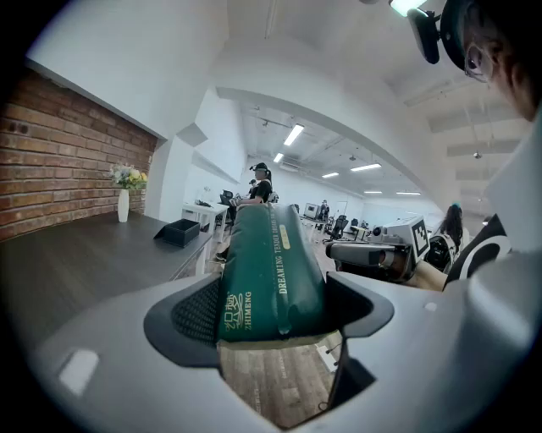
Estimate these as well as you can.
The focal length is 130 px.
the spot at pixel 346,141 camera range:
3.00 meters
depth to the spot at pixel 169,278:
0.34 meters
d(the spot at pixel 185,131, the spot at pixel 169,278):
1.22 meters
